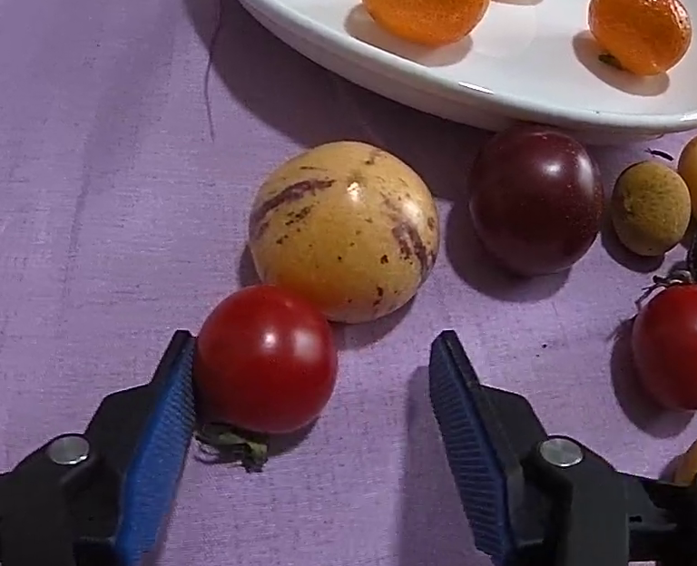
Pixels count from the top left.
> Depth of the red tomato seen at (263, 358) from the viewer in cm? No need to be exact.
About 11cm
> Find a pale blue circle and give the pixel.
No pale blue circle visible
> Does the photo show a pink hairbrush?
No
